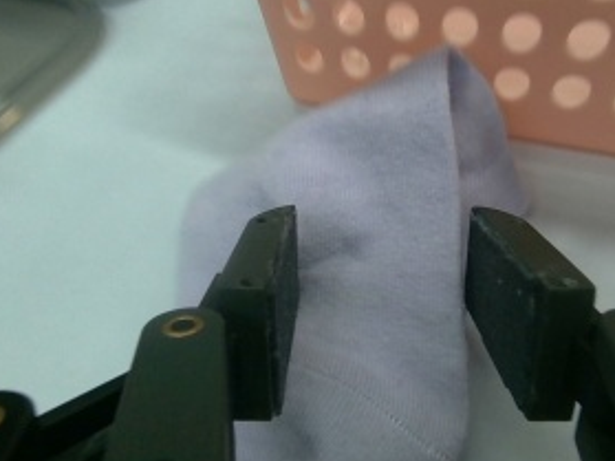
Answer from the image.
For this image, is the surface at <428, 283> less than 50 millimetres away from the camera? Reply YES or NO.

NO

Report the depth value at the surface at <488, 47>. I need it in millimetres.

About 117 millimetres

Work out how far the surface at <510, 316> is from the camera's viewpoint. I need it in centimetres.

About 7.4 centimetres

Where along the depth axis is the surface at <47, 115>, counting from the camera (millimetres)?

About 191 millimetres

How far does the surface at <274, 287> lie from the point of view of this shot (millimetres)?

About 71 millimetres

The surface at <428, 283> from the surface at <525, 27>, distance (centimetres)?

About 6.9 centimetres

